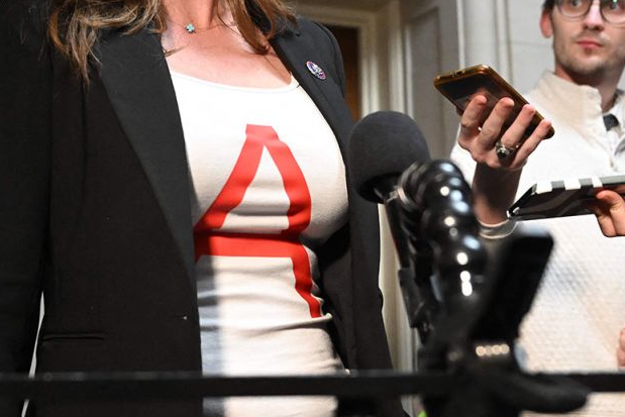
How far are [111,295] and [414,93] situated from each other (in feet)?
9.42

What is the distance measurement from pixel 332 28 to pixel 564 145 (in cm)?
164

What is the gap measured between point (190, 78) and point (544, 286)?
50.2 inches

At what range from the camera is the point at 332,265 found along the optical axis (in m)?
1.47

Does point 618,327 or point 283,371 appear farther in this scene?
point 618,327

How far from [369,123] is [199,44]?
0.55m

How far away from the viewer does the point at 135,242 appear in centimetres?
126

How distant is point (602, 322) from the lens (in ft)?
8.13

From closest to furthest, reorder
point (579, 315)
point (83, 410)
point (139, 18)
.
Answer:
point (83, 410)
point (139, 18)
point (579, 315)

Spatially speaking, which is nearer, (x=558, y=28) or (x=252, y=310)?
(x=252, y=310)

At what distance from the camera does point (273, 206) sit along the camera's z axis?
136 centimetres

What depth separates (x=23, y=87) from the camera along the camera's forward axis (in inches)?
52.2

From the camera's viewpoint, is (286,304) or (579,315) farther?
(579,315)

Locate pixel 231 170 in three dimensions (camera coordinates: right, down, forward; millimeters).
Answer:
(-94, -44, 1347)

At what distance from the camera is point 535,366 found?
239 cm

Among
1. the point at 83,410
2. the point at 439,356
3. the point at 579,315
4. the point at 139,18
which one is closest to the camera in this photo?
the point at 439,356

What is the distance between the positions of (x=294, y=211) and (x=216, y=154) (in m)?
0.12

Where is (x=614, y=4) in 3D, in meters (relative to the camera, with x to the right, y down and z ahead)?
(0.72, -0.49, 2.85)

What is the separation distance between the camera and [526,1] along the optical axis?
12.4 ft

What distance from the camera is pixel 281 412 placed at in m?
1.29

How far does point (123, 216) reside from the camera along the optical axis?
127 cm

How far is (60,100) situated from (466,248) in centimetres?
73

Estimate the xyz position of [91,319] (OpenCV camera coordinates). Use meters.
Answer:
(-0.24, 0.12, 1.26)
